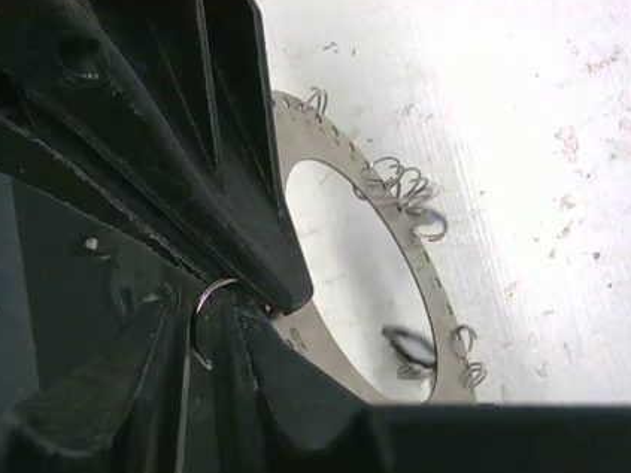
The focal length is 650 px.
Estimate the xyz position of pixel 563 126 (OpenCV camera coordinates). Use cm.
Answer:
(14.1, -6.4, 39.9)

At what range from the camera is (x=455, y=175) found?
404 mm

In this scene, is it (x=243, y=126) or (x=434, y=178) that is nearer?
(x=243, y=126)

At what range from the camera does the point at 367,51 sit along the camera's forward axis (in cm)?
42.1

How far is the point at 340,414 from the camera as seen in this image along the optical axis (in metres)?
0.080

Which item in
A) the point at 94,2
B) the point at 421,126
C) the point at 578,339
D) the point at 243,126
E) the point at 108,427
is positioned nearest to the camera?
the point at 108,427

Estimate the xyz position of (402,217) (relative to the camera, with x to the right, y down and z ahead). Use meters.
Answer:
(0.050, -0.012, 0.401)

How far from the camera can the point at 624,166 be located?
15.43 inches

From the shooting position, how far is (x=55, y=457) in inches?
1.57

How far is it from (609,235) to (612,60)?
4.00 inches

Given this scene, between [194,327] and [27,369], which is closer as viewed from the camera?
[194,327]

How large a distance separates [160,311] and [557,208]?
318mm

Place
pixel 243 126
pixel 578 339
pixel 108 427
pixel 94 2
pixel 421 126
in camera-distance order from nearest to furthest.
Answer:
pixel 108 427, pixel 94 2, pixel 243 126, pixel 578 339, pixel 421 126

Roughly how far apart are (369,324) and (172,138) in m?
0.288

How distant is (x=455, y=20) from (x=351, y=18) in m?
0.064

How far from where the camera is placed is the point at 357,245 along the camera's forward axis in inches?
16.00

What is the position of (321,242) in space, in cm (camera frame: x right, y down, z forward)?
(0.2, 0.4, 41.0)

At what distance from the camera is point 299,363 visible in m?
0.099

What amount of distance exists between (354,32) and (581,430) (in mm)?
413

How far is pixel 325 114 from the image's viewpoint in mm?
417

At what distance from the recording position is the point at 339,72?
1.384 ft

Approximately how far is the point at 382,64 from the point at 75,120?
1.059 ft

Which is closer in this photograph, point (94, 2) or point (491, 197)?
point (94, 2)
